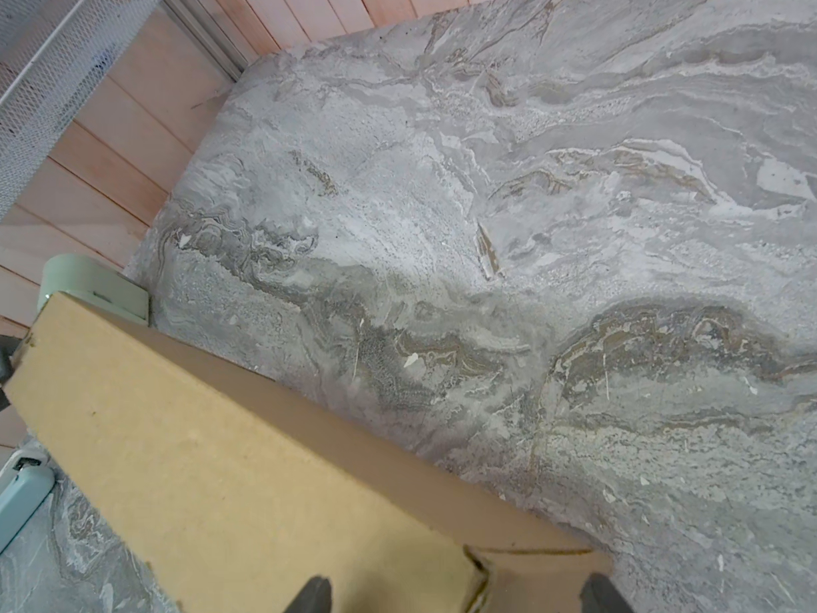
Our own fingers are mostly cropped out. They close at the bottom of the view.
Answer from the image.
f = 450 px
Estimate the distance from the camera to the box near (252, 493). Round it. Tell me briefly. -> Looks like 0.13 m.
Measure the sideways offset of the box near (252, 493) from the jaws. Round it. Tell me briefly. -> Just about 0.06 m to the left.
